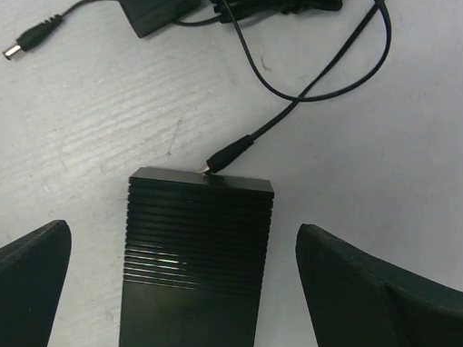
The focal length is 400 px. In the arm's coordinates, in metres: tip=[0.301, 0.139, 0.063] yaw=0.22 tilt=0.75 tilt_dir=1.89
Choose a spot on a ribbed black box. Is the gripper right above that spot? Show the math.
Ribbed black box: pixel (197, 214)
Spot straight below the gripper: (189, 213)
Offset right in the picture ≈ 0.003 m
Offset up in the picture ≈ 0.000 m
Picture right, in the arm's axes = (cos(yaw), sin(yaw)) = (cos(0.22), sin(0.22)) = (0.976, 0.218)
Picture up, in the arm's axes = (-sin(yaw), cos(yaw)) = (-0.218, 0.976)
Move = offset right × picture right + offset up × picture up = 0.003 × (0.976, 0.218) + 0.000 × (-0.218, 0.976) = (0.003, 0.001) m
Goal = tip + move = (0.301, 0.139) + (0.003, 0.001) = (0.304, 0.140) m
Length of the move = √(0.003² + 0.001²) = 0.003 m
Lined up (within 0.02 m)? 0.003 < 0.02, so yes
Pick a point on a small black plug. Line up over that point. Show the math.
Small black plug: pixel (34, 36)
Spot straight below the gripper: (189, 213)
Offset right in the picture ≈ -0.081 m
Offset up in the picture ≈ 0.085 m
Picture right, in the arm's axes = (cos(yaw), sin(yaw)) = (cos(0.22), sin(0.22)) = (0.976, 0.218)
Picture up, in the arm's axes = (-sin(yaw), cos(yaw)) = (-0.218, 0.976)
Move = offset right × picture right + offset up × picture up = -0.081 × (0.976, 0.218) + 0.085 × (-0.218, 0.976) = (-0.098, 0.065) m
Goal = tip + move = (0.301, 0.139) + (-0.098, 0.065) = (0.203, 0.204) m
Length of the move = √((-0.098)² + 0.065²) = 0.118 m
Lined up already (within 0.02 m)? 0.118 ≥ 0.02, so no
